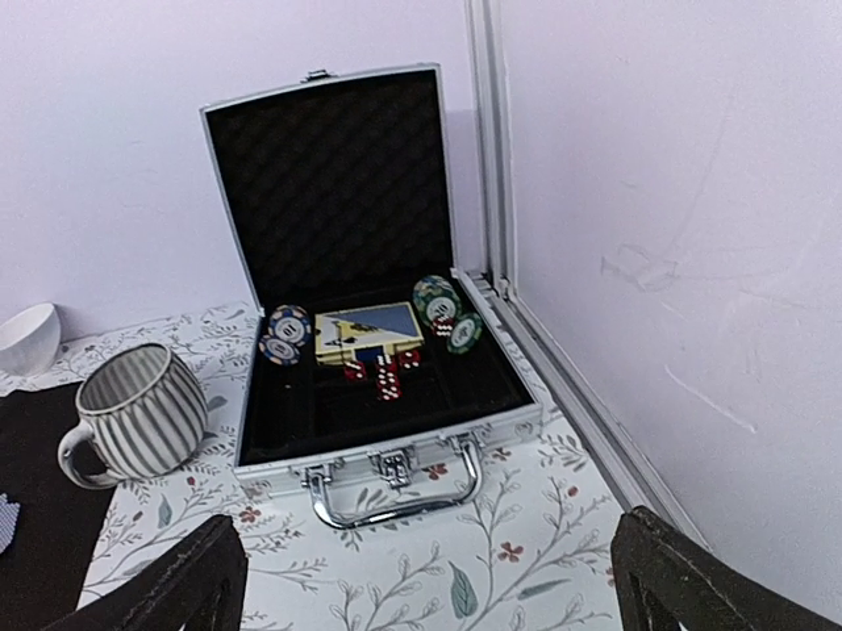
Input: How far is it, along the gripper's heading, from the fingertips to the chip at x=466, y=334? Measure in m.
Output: 0.266 m.
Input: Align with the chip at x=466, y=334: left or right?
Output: Right.
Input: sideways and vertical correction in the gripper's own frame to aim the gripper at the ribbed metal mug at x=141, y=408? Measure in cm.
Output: 18.7 cm to the left, 7.7 cm down.
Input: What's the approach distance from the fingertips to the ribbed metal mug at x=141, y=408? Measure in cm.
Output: 13.9 cm.
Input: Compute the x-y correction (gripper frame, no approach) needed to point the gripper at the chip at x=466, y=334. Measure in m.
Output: 0.036 m to the right, 0.087 m down.
